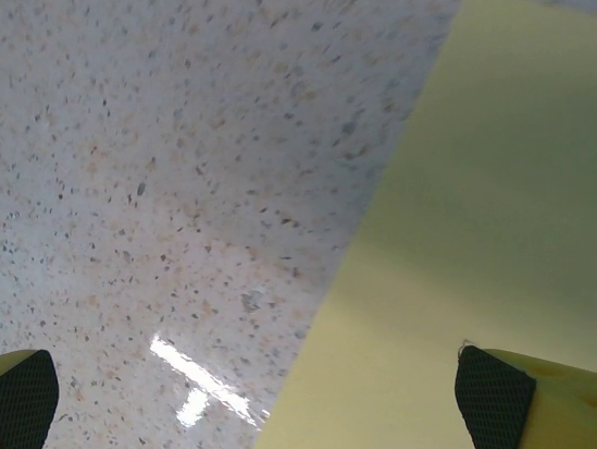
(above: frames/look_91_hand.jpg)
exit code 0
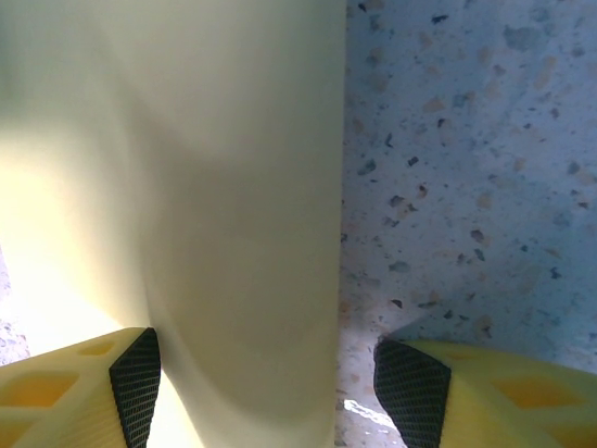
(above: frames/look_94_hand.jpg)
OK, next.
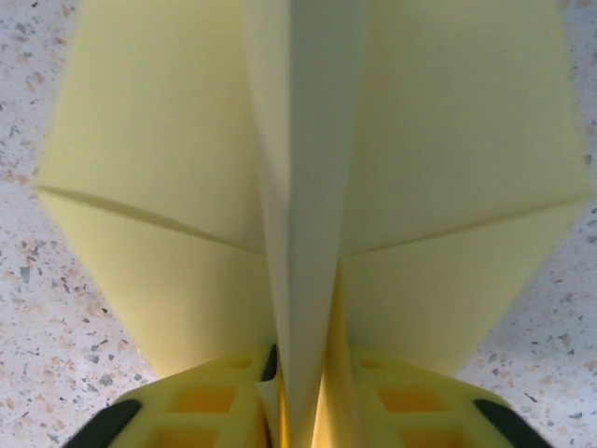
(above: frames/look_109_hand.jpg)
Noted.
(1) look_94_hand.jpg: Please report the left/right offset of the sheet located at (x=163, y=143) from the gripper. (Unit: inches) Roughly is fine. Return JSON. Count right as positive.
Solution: {"right_in": -1}
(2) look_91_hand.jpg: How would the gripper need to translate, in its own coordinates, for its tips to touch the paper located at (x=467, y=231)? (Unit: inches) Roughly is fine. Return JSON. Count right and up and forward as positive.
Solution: {"right_in": 3, "up_in": 0, "forward_in": 2}
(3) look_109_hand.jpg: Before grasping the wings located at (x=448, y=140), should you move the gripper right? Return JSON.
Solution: {"estimate": true}
